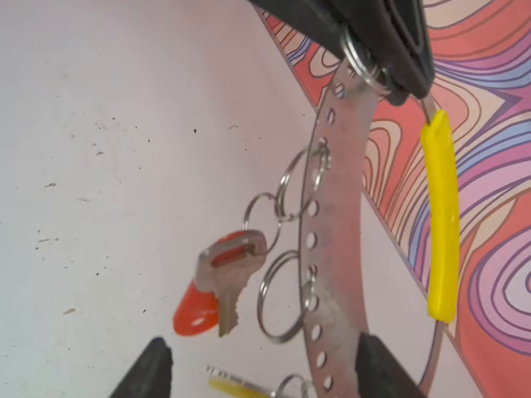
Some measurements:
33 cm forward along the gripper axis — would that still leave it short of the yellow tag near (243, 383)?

No.

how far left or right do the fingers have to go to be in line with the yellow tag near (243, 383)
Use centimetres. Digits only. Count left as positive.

1.4

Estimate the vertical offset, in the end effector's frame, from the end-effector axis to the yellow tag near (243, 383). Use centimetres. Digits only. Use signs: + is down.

29.6

